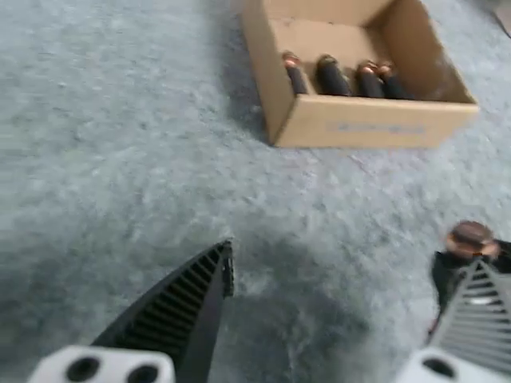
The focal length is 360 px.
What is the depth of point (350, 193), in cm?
26.7
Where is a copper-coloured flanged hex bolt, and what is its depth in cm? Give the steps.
Location: (471, 239)
Endpoints: (473, 221), (473, 257)
Apparent size = 257 − 221 = 36 px
Actual size ≈ 1.5 cm
Distance = focal length × actual size / apparent size = 360 × 1.5 / 36 = 15.0 cm
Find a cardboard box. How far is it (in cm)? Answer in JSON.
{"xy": [355, 31], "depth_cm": 36.8}
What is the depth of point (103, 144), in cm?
23.6
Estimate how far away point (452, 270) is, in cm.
14.4
